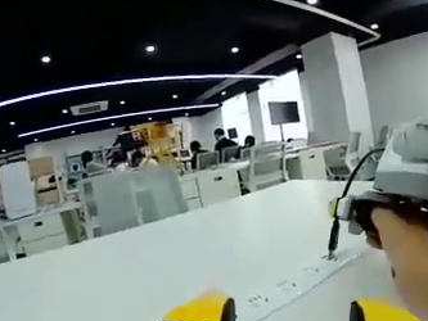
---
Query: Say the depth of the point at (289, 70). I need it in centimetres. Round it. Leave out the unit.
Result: 537
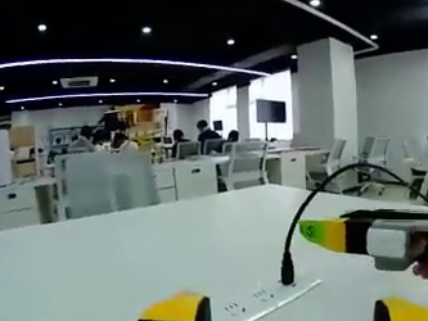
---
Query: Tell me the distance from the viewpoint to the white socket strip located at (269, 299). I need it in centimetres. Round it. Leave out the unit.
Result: 29
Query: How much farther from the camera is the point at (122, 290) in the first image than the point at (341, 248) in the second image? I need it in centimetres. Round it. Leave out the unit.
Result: 19
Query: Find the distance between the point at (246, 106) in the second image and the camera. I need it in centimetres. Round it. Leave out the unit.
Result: 585
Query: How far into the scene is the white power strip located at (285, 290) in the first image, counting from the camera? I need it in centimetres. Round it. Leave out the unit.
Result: 29
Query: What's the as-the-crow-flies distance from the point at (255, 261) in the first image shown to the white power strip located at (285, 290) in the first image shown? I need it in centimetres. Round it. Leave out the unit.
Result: 11
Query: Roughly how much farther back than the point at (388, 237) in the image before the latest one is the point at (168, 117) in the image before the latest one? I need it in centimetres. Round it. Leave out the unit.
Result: 582
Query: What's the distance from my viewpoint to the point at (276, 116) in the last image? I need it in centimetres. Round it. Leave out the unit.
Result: 412
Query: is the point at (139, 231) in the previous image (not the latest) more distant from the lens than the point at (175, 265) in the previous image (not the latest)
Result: yes
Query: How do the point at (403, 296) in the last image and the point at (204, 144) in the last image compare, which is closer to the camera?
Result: point at (403, 296) in the last image
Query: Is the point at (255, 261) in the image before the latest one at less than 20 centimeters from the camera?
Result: no
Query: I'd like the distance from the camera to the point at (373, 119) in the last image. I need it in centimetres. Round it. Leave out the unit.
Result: 452
